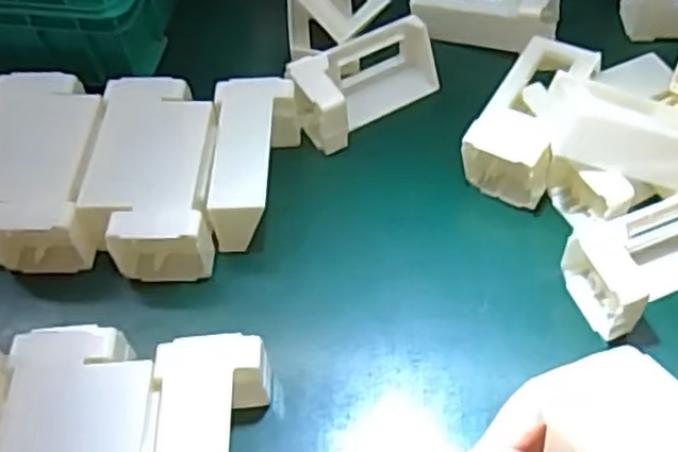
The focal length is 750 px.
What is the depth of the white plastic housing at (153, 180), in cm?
49.0
